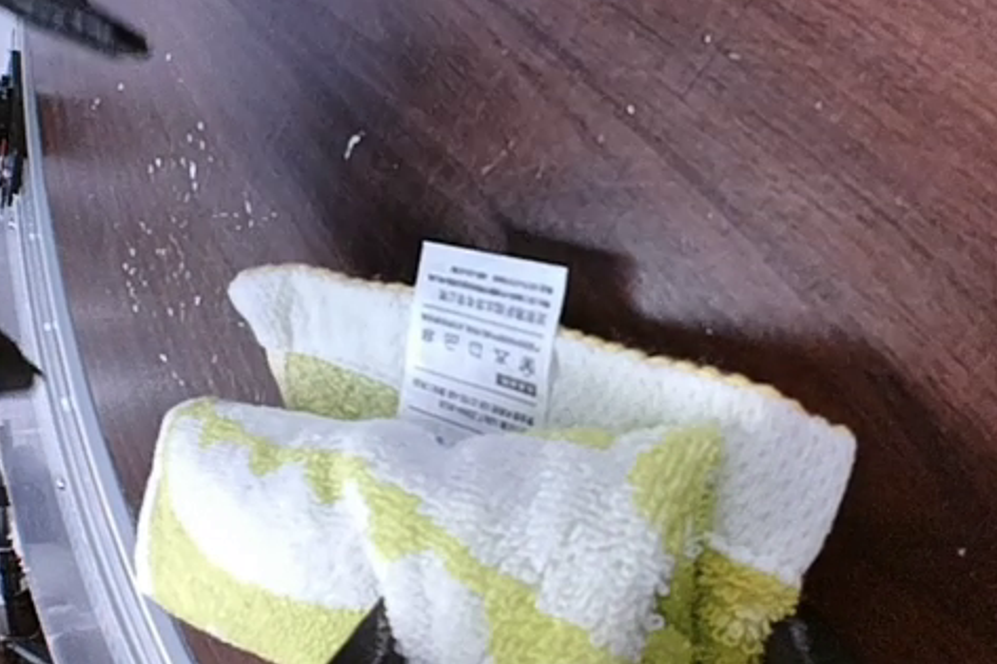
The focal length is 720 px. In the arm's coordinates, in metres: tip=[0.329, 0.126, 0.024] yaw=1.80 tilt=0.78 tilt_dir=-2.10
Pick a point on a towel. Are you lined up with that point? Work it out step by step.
Towel: pixel (584, 576)
Spot straight below the gripper: (591, 612)
Offset right in the picture ≈ 0.014 m
Offset up in the picture ≈ 0.016 m
Picture right, in the arm's axes = (cos(yaw), sin(yaw)) = (cos(1.80), sin(1.80)) = (-0.227, 0.974)
Picture up, in the arm's axes = (-sin(yaw), cos(yaw)) = (-0.974, -0.227)
Move = offset right × picture right + offset up × picture up = 0.014 × (-0.227, 0.974) + 0.016 × (-0.974, -0.227) = (-0.019, 0.010) m
Target = tip + move = (0.329, 0.126) + (-0.019, 0.010) = (0.310, 0.136) m
Distance to move = √((-0.019)² + 0.010²) = 0.021 m
Lined up (within 0.02 m)? 0.021 ≥ 0.02, so no
